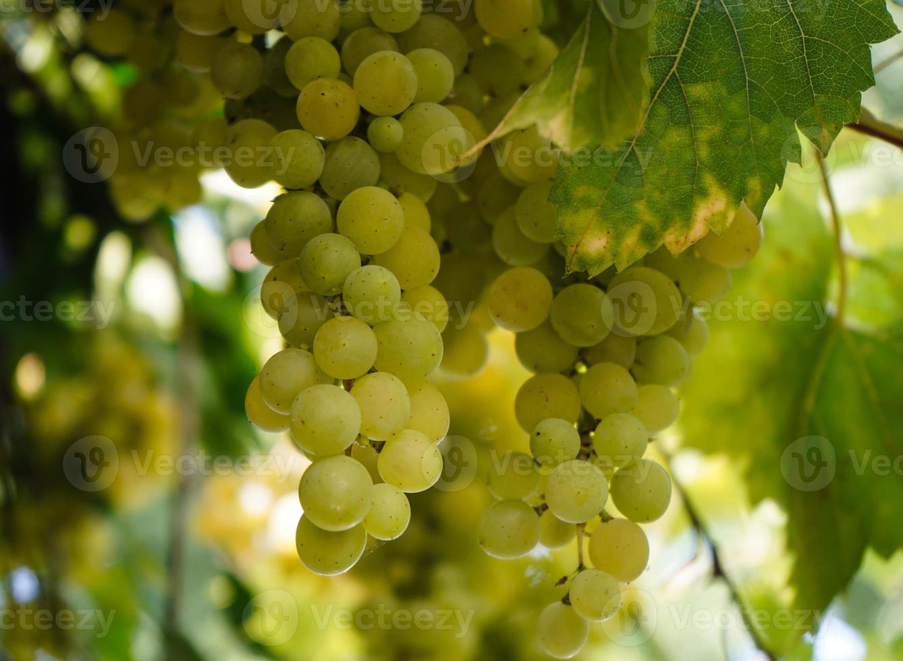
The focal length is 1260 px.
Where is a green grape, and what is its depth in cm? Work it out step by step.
Position in the image: (335, 493)
Edges: (325, 529), (345, 456)
Size in the image = √((345 − 325)² + (529 − 456)²) = 76 px
Actual size ≈ 1.5 cm
Distance = focal length × actual size ÷ size in the image = 1260 × 1.5 ÷ 76 = 24.9 cm
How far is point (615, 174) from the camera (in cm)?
29.8
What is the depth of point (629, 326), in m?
0.323
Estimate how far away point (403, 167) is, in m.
0.314
